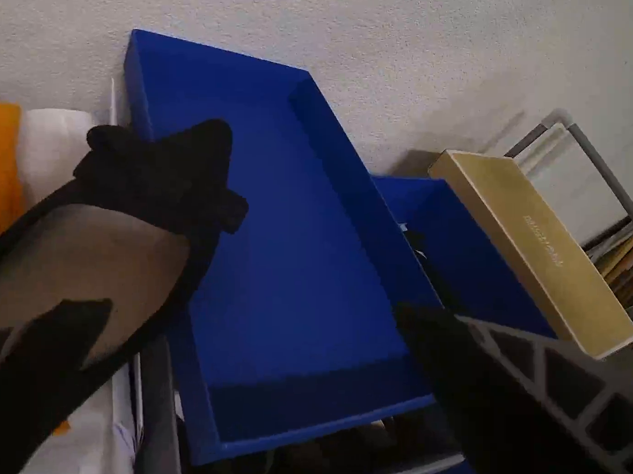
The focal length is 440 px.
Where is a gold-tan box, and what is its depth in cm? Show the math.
Pixel: (539, 248)
Edge pixels: (459, 152), (616, 349)
Span in the image = √((616 − 459)² + (349 − 152)²) = 252 px
Actual span ≈ 28.1 cm
Distance from the camera = focal length × actual span ÷ span in the image = 440 × 28.1 ÷ 252 = 49.1 cm
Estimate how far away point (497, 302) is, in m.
0.46
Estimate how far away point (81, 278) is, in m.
0.17
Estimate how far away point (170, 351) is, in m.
0.20
